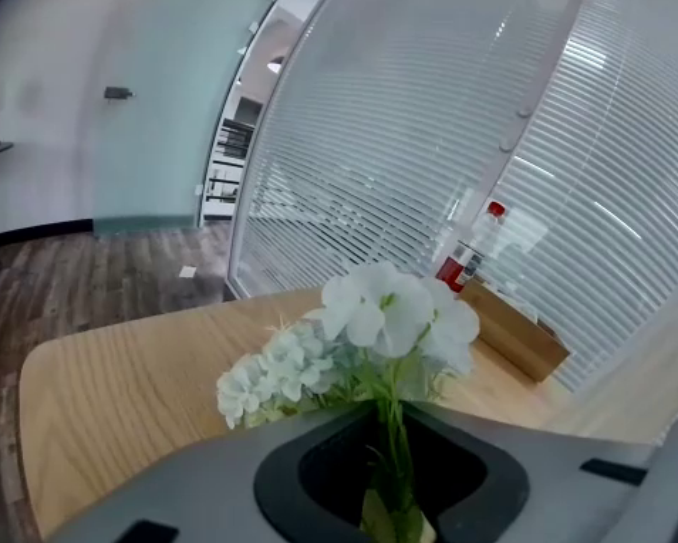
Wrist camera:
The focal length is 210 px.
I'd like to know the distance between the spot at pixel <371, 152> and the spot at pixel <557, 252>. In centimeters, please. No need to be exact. 56 cm
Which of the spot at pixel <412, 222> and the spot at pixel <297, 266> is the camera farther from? the spot at pixel <297, 266>
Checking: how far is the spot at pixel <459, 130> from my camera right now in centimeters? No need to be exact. 43 cm
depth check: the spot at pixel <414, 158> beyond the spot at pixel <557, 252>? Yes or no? yes
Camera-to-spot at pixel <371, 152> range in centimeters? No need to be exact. 61 cm
